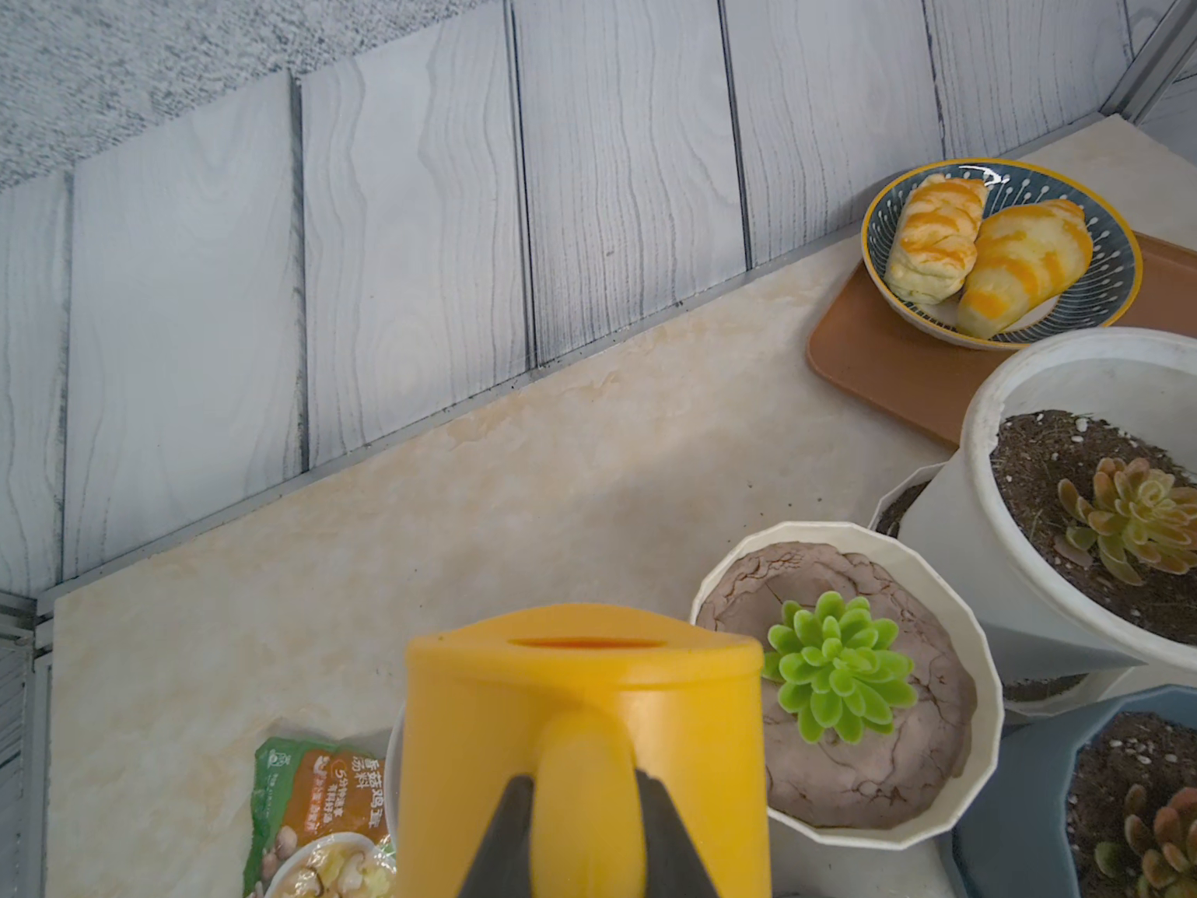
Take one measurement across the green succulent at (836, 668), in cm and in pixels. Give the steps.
Actual size ~ 5.6 cm
Opposite edges: (776, 682), (901, 654)
Apparent size = sqrt((901 - 776)**2 + (682 - 654)**2) = 128 px
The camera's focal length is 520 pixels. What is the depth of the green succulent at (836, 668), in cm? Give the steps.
Depth = focal length * actual size / apparent size = 520 * 5.6 / 128 = 22.8 cm
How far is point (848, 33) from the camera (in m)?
0.38
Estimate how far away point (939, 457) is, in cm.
40.5
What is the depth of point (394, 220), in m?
0.35
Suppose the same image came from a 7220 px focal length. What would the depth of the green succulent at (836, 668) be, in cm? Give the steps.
Depth = focal length * actual size / apparent size = 7220 * 5.6 / 128 = 315.9 cm
